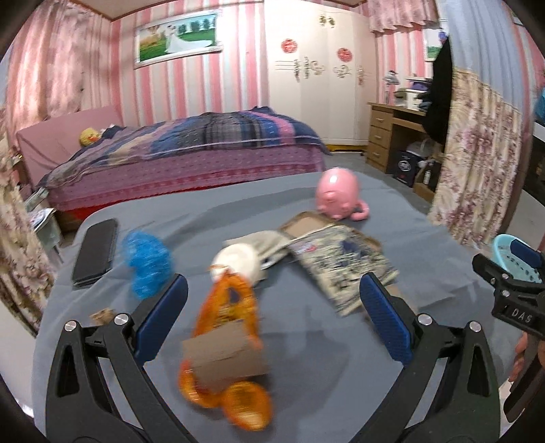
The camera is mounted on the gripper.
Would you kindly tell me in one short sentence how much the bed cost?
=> I'm sorry, but I can't tell the bed's price from a photo.
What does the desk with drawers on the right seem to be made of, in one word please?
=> Wood
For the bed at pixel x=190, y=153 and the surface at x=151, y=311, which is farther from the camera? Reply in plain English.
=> Seen from the camera, of the bed at pixel x=190, y=153 and the surface at x=151, y=311 the further one is the bed at pixel x=190, y=153.
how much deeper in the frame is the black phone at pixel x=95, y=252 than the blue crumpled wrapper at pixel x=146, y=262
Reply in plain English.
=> With the blue crumpled wrapper at pixel x=146, y=262 set to zero depth, the black phone at pixel x=95, y=252 sits at 0.05 meters.
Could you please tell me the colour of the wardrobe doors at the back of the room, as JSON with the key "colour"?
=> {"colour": "white"}
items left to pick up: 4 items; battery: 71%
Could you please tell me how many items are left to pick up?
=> 4 items left
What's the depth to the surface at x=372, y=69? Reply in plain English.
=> Along the camera's viewing axis, the surface at x=372, y=69 is 2.14 meters out.
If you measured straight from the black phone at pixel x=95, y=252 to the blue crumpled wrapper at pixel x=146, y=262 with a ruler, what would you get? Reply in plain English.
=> In the real scene, the black phone at pixel x=95, y=252 and the blue crumpled wrapper at pixel x=146, y=262 are separated by 0.16 meters, point to point.
